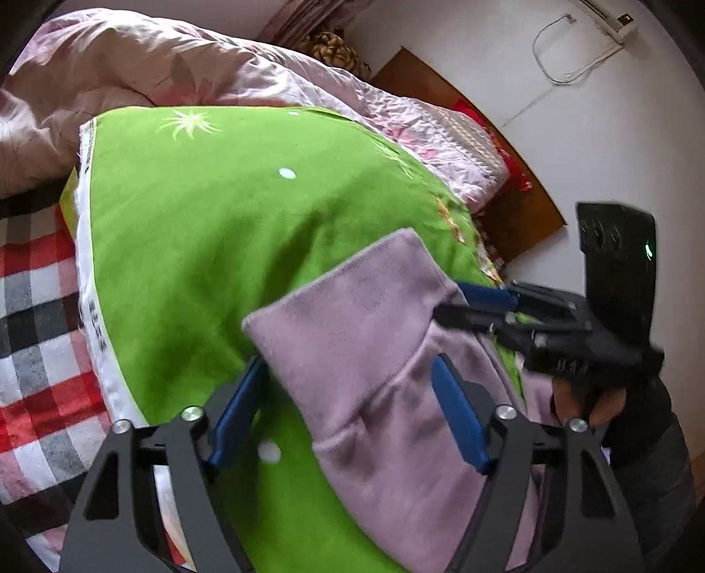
Give the pixel coordinates of a green cartoon-print blanket. Don't guess: give "N/A" if it isn't shown.
(211, 228)

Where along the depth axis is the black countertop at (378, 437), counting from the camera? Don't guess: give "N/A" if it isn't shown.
N/A

Has point (214, 320) got more than 14 cm of space between it and the camera? Yes or no?
no

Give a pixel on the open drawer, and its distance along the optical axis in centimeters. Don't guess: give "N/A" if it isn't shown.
N/A

